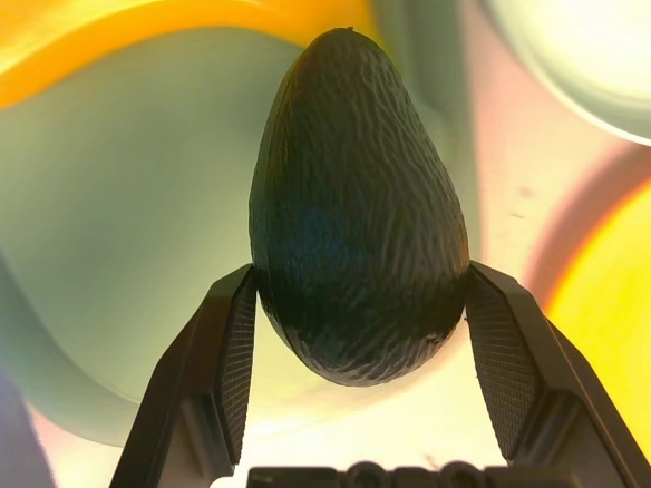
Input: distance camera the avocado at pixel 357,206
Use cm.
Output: 10.1 cm.
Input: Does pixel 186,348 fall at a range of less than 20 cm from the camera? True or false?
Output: True.
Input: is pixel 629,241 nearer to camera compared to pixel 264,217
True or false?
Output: False.
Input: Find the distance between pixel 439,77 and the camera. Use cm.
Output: 17.0 cm.
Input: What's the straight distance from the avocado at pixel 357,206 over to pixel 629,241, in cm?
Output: 15.0 cm.
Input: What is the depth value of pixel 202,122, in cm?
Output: 17.0 cm.
